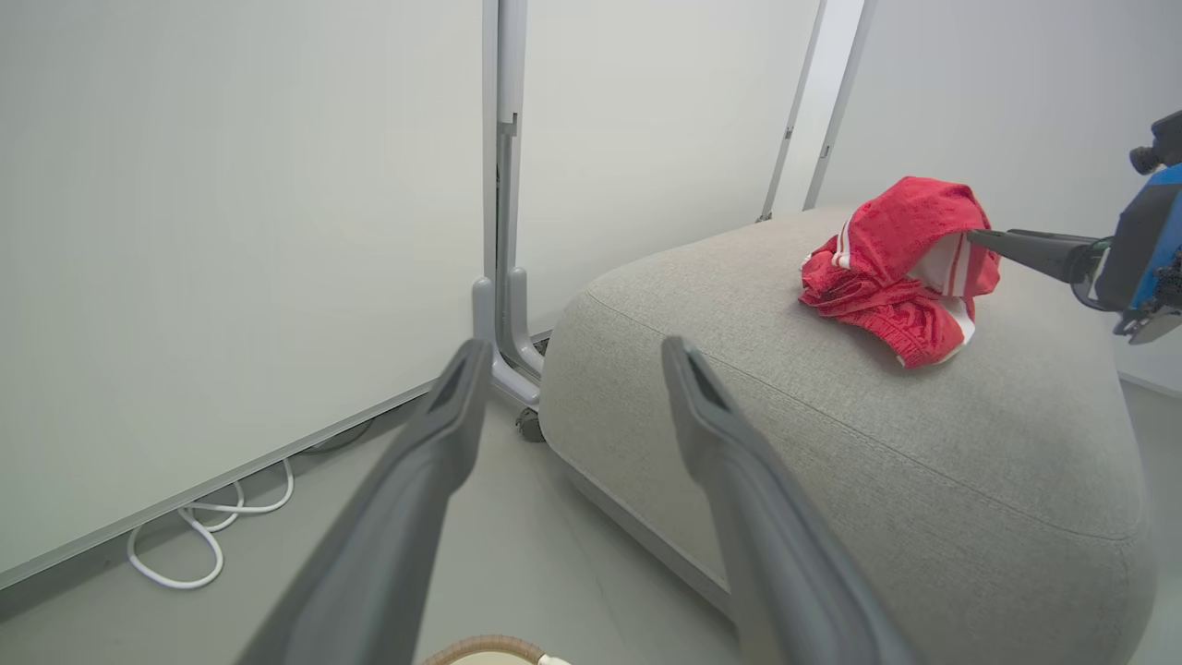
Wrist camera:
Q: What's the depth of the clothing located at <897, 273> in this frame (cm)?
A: About 38.9 centimeters.
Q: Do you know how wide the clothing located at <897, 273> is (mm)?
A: 122 millimeters wide.
